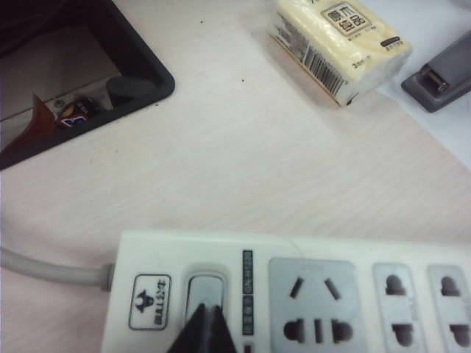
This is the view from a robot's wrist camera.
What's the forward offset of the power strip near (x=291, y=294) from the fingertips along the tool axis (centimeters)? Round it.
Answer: 2
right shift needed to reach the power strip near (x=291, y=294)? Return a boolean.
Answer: True
